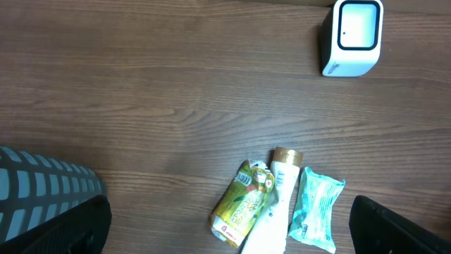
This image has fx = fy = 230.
Tell me the distance from the viewpoint to the packet @ (237, 212). No need to be exact. Spell it out. thirty-six centimetres
Which is nearer the gripper, the white barcode scanner or the gold cap? the gold cap
What would it take, sideways and vertically, for the arm to point at the packet @ (237, 212)? No need to be exact. Spell it out. right two centimetres, then down twenty centimetres
